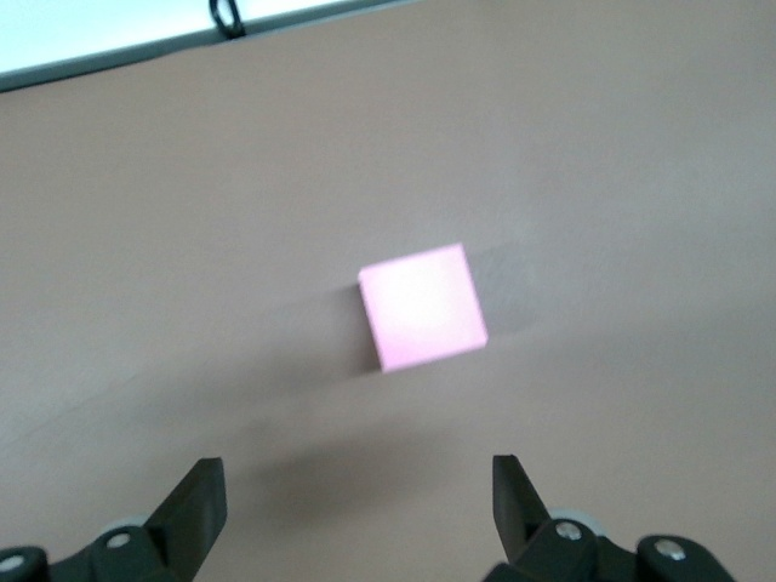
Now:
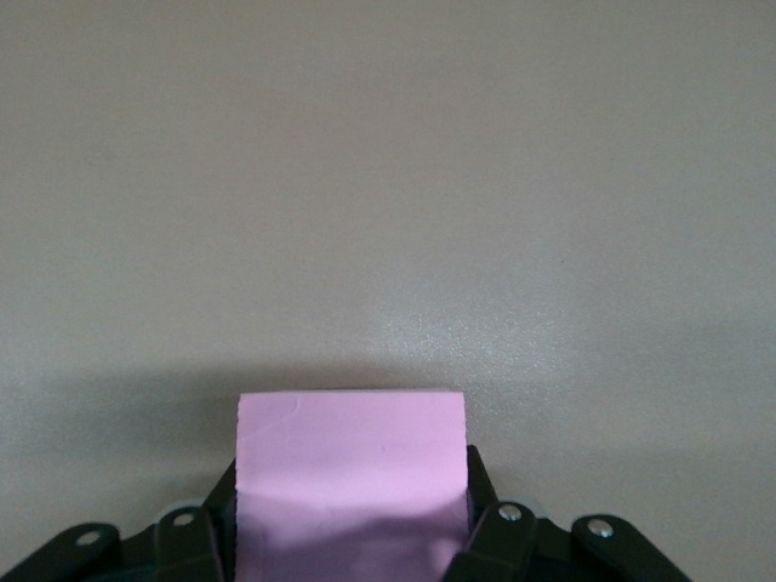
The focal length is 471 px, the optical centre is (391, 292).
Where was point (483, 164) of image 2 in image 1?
[464, 122]
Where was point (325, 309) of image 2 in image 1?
[391, 223]
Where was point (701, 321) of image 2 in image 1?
[602, 191]
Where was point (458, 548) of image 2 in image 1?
on the gripper
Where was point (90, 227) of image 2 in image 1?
[245, 202]
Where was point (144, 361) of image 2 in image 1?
[298, 270]
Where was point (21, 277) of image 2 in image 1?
[214, 238]
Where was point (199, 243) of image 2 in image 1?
[310, 199]
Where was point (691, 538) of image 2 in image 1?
[609, 306]
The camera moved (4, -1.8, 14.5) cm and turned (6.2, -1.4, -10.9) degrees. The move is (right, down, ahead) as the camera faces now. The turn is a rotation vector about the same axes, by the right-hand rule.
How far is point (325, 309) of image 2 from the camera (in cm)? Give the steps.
Match in image 1: (391, 223)
Lens distortion: small
Without the rotation = (391, 223) rotated by (-6.2, 1.4, 10.9) degrees = (411, 276)
Shift in x = 411 - 325 = 86 px
Pixels from centre = 411 - 391 = 20 px
Depth = (focal length * move right - pixels from centre * move ahead) / shift = (471 * 4 - 20 * 14.5) / 86 = (1884 - 290) / 86 = 1594 / 86 = 18.5 cm
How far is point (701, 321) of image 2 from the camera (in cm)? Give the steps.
Match in image 1: (602, 191)
Lens distortion: small
Without the rotation = (602, 191) rotated by (-6.2, 1.4, 10.9) degrees = (624, 285)
Shift in x = 624 - 701 = -77 px
Pixels from centre = 624 - 391 = 233 px
Depth = (focal length * move right - pixels from centre * move ahead) / shift = (471 * 4 - 233 * 14.5) / (-77) = (1884 - 3378.5) / (-77) = -1494.5 / (-77) = 19.4 cm
